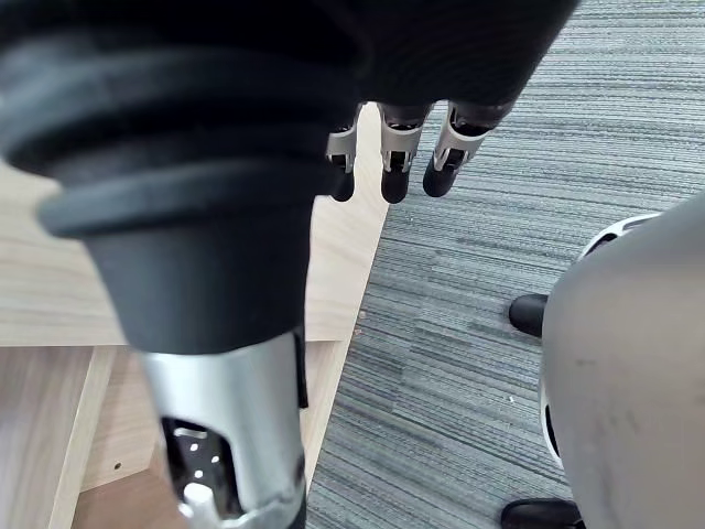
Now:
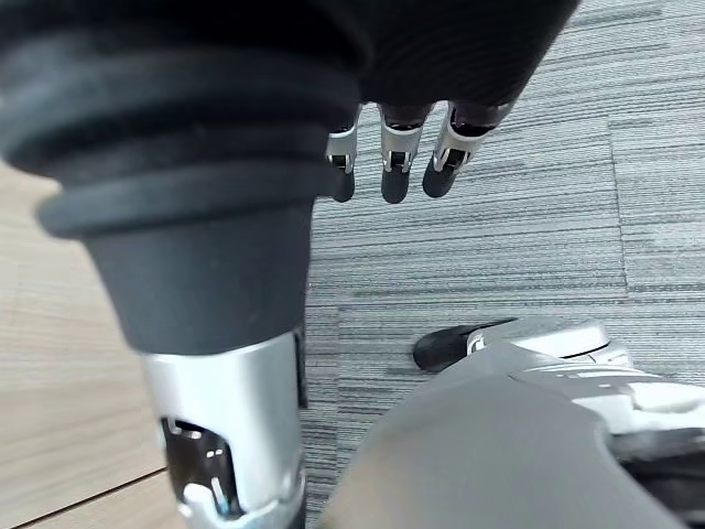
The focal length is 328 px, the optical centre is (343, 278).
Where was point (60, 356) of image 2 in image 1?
hidden
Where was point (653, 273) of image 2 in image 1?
out of view
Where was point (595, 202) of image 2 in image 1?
out of view
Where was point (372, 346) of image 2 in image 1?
[462, 297]
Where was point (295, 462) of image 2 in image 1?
on the gripper
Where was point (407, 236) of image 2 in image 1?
[534, 189]
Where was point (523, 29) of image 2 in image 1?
on the gripper
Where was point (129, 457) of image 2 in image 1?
hidden
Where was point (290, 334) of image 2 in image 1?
on the gripper
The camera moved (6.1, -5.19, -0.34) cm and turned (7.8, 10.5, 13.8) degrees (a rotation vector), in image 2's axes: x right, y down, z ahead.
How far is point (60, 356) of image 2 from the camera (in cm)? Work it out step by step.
Same point in image 1: hidden, so can't triangulate
Depth by eye ~ 26.2 cm
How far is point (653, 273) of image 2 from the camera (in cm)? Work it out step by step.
Same point in image 1: out of view, so can't triangulate
Depth by eye ~ 50.3 cm
